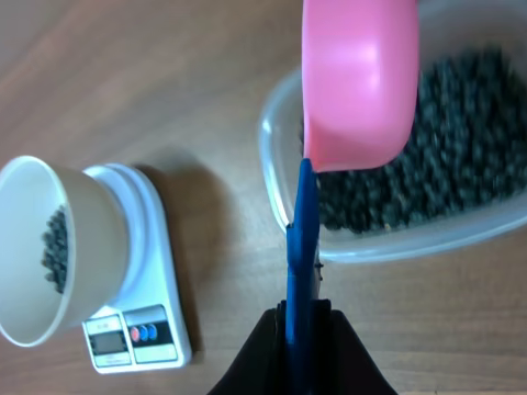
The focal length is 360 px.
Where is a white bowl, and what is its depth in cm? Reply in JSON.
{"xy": [37, 187], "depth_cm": 36.2}
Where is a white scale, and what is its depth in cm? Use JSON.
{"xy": [137, 340], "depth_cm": 35.9}
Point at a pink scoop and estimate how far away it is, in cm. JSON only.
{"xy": [359, 32], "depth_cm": 10.6}
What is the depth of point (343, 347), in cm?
7.1
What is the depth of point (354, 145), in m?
0.119
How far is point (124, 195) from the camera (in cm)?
34.5
